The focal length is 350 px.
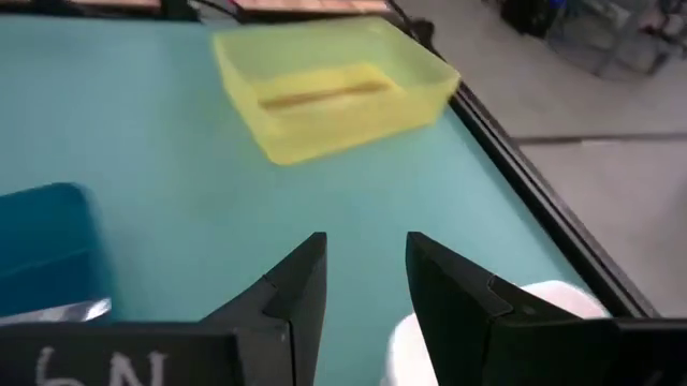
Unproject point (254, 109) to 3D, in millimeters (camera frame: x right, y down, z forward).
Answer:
(-88, -82, 356)

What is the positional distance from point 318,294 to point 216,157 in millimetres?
316

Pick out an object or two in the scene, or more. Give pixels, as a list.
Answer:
- white tray [567, 299]

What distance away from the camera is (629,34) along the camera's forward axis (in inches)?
99.36

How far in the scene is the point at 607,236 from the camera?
1.523 m

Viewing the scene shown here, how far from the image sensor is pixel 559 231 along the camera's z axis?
13.62 inches

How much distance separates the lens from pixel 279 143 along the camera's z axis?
347 mm

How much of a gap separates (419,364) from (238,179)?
241mm

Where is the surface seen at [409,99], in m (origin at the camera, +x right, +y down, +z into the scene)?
(0.077, -0.102, 0.393)

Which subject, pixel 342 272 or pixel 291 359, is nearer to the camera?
pixel 291 359

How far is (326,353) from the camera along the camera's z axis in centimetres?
24.9

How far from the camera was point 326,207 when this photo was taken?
0.340m

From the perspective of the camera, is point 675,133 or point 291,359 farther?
point 675,133

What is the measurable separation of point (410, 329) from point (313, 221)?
0.161 m

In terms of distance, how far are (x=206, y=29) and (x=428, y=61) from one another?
350 mm

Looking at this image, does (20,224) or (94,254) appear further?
(94,254)

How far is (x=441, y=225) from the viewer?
1.131 ft

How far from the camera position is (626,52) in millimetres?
2895
